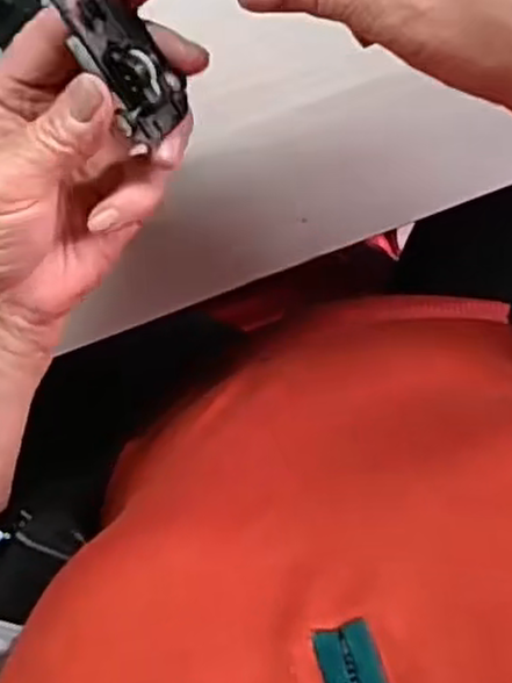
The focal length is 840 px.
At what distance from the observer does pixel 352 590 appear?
24.8cm

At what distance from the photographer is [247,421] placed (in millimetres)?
340

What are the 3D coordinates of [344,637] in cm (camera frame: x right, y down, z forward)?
(2.4, 8.1, 23.9)

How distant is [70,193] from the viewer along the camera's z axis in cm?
33.0

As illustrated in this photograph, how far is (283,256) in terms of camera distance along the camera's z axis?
0.417 m

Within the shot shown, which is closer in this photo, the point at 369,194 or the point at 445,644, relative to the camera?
the point at 445,644

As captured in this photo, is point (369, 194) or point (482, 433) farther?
point (369, 194)

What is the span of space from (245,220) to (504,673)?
0.812 feet

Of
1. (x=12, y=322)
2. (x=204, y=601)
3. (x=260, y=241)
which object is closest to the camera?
(x=204, y=601)

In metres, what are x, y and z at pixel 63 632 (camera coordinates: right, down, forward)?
(-0.061, 0.092, 0.275)

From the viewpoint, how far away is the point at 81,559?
293 mm

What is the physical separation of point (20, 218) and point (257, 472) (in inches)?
4.82

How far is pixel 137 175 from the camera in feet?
1.056

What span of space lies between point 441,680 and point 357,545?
4.7 cm

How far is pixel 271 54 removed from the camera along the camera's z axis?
39.1 cm

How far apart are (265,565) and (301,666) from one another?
34 millimetres

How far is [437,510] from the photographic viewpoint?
26.0 cm

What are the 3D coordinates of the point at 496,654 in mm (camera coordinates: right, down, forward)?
(62, 80, 223)

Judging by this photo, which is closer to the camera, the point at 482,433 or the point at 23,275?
the point at 482,433

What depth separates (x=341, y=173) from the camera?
1.305 feet

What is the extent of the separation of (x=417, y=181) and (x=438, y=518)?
187mm

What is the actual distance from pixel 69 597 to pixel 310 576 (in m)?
0.085

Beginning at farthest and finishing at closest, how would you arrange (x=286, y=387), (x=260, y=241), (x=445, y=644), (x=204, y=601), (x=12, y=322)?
1. (x=260, y=241)
2. (x=286, y=387)
3. (x=12, y=322)
4. (x=204, y=601)
5. (x=445, y=644)
